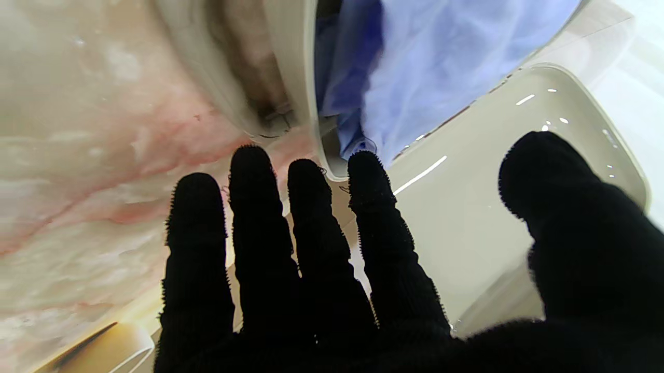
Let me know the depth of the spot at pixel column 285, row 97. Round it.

The camera is 8 inches from the spot at pixel column 285, row 97.

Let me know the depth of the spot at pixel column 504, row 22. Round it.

The camera is 6 inches from the spot at pixel column 504, row 22.

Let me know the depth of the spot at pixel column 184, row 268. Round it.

The camera is 4 inches from the spot at pixel column 184, row 268.

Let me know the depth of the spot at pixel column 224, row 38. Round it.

The camera is 6 inches from the spot at pixel column 224, row 38.

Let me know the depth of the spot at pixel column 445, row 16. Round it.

The camera is 5 inches from the spot at pixel column 445, row 16.

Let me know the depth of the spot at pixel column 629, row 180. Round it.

The camera is 13 inches from the spot at pixel column 629, row 180.

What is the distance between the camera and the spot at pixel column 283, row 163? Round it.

12 inches, roughly.

